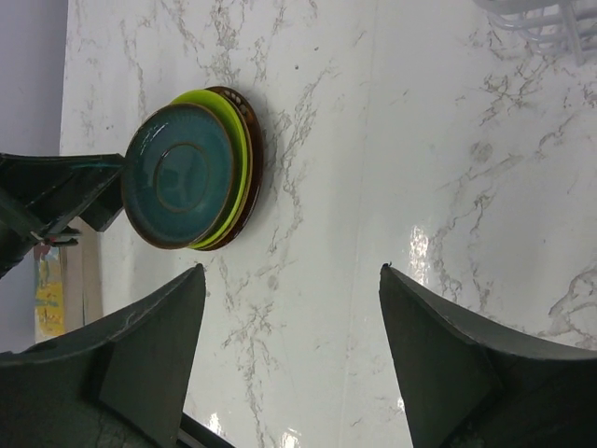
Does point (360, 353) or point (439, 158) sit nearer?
point (439, 158)

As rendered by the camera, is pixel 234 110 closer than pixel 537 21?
No

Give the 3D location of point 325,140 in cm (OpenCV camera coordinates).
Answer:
(2.3, -6.8, 29.4)

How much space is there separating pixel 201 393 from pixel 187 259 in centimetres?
14.2

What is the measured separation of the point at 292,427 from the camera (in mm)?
309

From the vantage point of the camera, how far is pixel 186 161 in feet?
1.15

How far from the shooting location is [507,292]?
21.4cm

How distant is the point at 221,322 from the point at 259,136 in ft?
0.61

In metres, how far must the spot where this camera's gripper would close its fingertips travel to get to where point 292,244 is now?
0.16

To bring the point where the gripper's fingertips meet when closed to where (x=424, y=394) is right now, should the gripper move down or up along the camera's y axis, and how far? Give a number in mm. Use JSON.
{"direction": "down", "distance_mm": 25}

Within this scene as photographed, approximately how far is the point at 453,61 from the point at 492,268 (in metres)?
0.14

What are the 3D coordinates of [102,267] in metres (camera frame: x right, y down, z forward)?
(-0.280, 0.061, 0.521)

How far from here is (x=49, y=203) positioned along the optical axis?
11.42 inches

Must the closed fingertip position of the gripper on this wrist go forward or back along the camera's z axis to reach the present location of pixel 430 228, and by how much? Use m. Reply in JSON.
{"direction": "forward", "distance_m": 0.094}

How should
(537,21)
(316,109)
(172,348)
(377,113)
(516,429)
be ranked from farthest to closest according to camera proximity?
(316,109)
(377,113)
(537,21)
(172,348)
(516,429)

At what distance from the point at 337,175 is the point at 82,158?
0.21 meters

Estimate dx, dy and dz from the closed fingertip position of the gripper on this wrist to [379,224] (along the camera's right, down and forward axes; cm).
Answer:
(6.2, -2.1, 11.6)

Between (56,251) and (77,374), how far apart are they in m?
0.53

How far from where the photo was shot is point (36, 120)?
0.64m

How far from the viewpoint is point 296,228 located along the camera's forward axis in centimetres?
31.1

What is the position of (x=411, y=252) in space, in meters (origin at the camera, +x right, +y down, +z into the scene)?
(0.079, 0.019, 0.250)

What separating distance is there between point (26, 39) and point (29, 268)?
398 millimetres

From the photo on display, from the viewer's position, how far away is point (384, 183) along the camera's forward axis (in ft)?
0.86

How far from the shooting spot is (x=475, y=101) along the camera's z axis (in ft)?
0.74

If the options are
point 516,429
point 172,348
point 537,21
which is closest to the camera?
point 516,429

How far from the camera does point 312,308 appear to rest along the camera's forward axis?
0.30m

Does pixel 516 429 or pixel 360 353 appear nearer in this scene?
pixel 516 429
